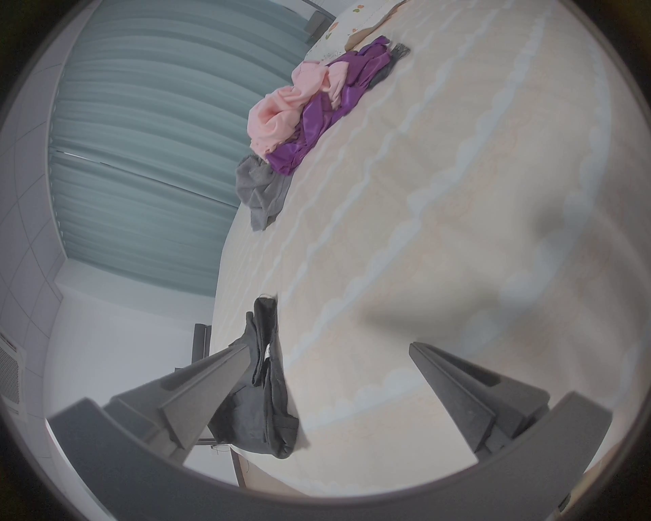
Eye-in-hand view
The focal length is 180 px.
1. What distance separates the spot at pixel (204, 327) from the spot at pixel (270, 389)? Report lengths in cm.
About 265.6 cm apart.
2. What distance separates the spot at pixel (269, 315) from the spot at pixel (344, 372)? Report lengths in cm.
About 15.5 cm apart.
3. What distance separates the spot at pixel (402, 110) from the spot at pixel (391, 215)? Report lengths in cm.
About 12.3 cm apart.
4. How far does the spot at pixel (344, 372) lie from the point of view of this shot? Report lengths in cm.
Somewhere near 12.4 cm.
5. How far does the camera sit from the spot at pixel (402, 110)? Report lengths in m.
I'd say 0.136 m.
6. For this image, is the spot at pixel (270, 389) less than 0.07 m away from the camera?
No
